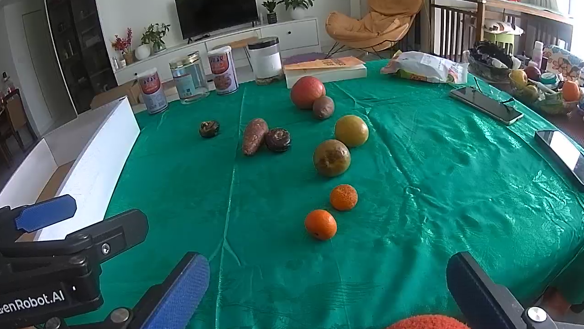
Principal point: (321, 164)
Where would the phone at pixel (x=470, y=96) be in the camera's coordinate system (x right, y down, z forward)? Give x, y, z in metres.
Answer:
(0.310, -0.162, 0.531)
